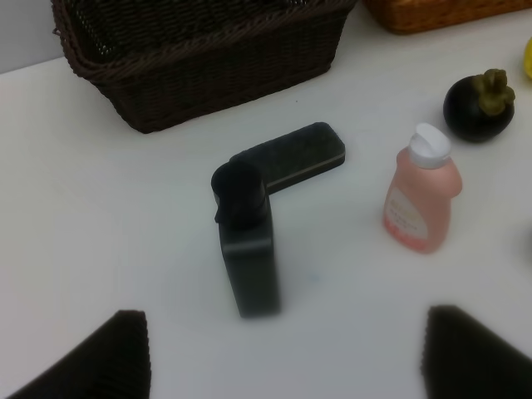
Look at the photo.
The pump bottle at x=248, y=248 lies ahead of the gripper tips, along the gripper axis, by 14.0 centimetres.
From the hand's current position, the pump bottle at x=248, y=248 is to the left.
